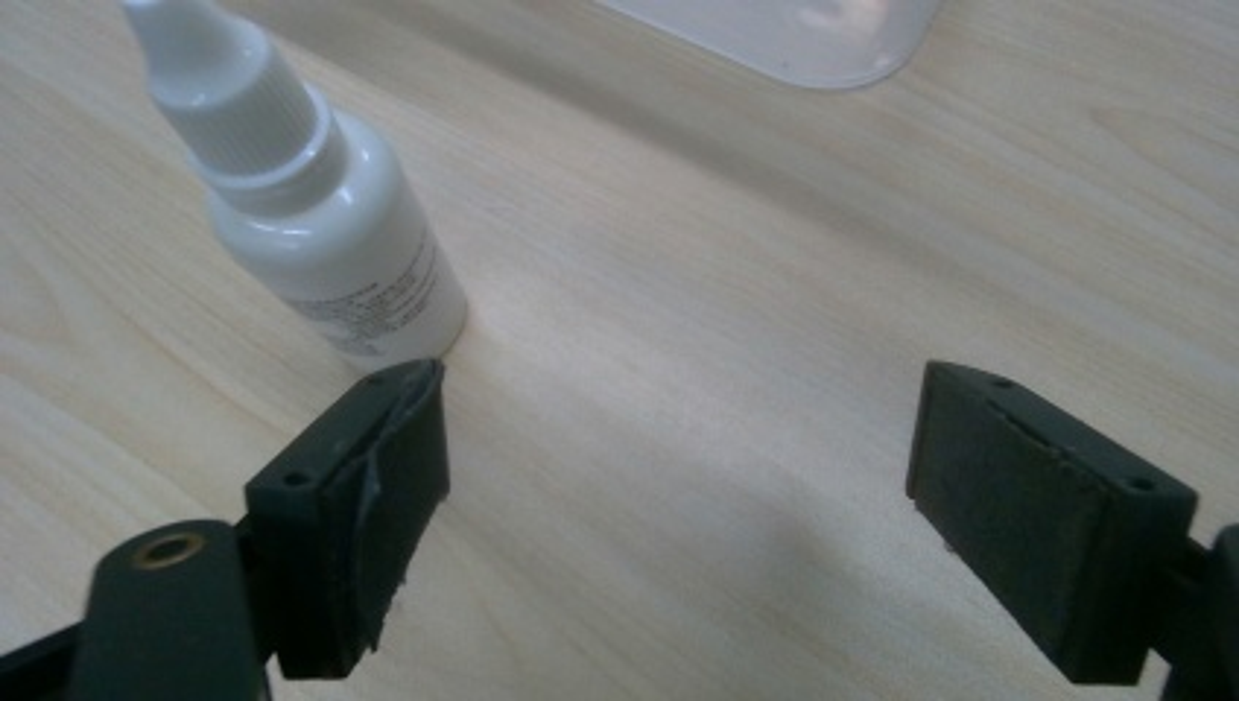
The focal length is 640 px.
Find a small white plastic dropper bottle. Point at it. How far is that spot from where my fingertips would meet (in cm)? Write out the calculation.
Where the fingertips would meet: at (668, 387), depth ≈ 11.2 cm
Small white plastic dropper bottle: at (314, 220), depth ≈ 8.9 cm
Forward = object depth − fingertip depth = 8.9 − 11.2 = -2.3 cm
Right of the fingertips ≈ -5.2 cm
Down from the fingertips ≈ -2.5 cm
Distance = √(forward² + right² + down²) = √((-2.3)² + (-5.2)² + (-2.5)²) = 6.2 cm
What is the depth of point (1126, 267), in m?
0.142
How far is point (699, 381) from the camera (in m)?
0.136
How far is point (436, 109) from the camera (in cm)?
16.6
